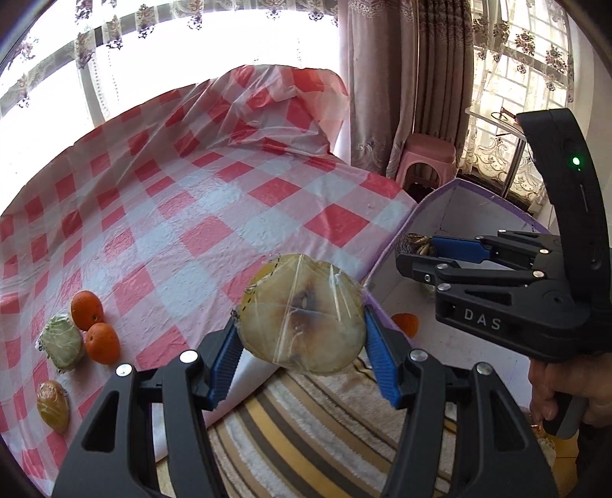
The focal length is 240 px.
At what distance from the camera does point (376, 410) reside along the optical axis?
0.129 m

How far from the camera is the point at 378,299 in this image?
0.939ft

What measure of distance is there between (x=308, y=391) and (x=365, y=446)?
0.195 feet

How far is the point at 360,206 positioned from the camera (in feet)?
0.933

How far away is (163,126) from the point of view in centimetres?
43.0

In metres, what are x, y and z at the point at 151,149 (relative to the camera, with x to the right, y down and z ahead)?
(-0.361, -0.241, 0.433)

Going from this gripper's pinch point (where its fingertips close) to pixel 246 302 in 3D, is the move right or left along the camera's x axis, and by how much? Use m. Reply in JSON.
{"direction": "left", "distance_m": 0.027}

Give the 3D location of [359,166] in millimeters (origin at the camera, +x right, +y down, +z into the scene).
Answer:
(285, -444, 1152)

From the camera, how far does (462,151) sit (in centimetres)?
117.5

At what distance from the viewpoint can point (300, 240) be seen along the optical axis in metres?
0.250

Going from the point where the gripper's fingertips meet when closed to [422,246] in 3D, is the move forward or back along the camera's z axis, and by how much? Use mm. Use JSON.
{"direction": "forward", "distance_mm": 42}

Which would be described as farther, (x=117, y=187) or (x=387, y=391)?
(x=117, y=187)

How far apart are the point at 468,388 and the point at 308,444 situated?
110 millimetres

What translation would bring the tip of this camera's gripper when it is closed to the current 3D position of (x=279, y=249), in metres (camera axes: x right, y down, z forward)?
(-0.026, -0.037, 0.113)

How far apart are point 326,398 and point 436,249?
0.147m

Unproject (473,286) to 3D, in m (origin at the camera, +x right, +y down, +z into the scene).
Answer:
(0.084, 0.017, 0.095)

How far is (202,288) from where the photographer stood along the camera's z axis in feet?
0.706

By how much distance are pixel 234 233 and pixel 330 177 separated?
0.539 ft

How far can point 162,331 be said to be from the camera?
0.183 meters

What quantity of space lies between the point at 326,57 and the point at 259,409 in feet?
3.786

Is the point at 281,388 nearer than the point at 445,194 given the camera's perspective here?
Yes

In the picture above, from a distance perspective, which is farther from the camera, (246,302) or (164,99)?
(164,99)

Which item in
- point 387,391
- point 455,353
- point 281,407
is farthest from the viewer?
point 455,353

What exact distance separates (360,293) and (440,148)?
1203mm

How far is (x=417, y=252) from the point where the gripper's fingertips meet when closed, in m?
0.105

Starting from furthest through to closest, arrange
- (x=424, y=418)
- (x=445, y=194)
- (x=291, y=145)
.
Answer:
(x=291, y=145), (x=445, y=194), (x=424, y=418)

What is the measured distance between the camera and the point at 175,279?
225 mm
